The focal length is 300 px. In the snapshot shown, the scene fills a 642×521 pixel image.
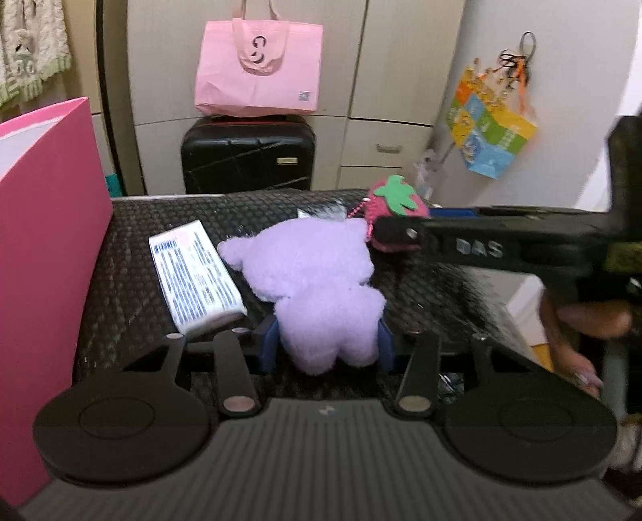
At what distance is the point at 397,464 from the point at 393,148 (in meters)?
1.112

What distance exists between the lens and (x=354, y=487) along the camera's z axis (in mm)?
37

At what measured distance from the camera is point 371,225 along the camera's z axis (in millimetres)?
198

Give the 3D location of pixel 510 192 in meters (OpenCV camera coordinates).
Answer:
(0.492, -0.148, 0.672)

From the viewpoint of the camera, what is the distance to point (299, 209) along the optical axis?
25.0cm

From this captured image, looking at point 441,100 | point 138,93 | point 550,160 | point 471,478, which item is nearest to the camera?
point 471,478

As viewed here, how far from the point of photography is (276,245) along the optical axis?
166 millimetres

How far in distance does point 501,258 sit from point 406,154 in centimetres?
106.3

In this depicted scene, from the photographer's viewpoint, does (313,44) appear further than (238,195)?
Yes

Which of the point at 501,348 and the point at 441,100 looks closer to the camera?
the point at 501,348

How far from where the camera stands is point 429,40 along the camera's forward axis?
2.520ft

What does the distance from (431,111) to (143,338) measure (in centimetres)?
110.4

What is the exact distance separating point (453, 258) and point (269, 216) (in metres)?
0.159

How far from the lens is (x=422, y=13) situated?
696 mm

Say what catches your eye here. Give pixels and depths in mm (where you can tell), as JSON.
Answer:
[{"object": "strawberry", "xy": [395, 196], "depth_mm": 211}, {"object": "white printed packet", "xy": [197, 276], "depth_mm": 165}, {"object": "pink box", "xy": [43, 249]}, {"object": "purple plush toy", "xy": [316, 280], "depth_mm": 153}, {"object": "black bubble-wrap mat", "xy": [133, 296], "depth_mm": 172}]

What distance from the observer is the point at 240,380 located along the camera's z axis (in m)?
0.070

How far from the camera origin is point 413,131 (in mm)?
1015

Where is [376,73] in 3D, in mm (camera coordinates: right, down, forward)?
(168, -559, 834)
